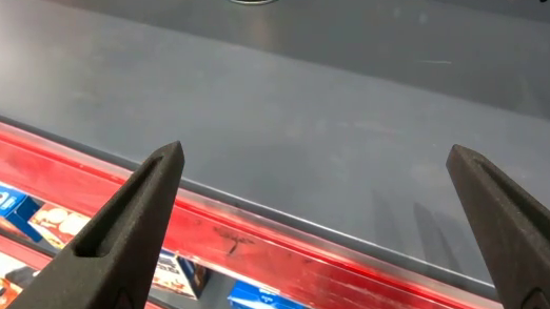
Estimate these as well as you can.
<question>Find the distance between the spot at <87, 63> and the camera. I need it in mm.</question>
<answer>around 298 millimeters</answer>
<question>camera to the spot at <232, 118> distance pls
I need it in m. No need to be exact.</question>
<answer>around 0.25 meters</answer>
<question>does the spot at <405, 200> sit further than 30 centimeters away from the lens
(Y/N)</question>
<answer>N</answer>
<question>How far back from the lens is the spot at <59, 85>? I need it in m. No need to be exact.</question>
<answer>around 0.28 meters</answer>
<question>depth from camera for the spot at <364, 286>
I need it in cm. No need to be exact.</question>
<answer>around 18 centimeters</answer>
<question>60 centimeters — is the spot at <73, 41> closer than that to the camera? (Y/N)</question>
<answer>Y</answer>
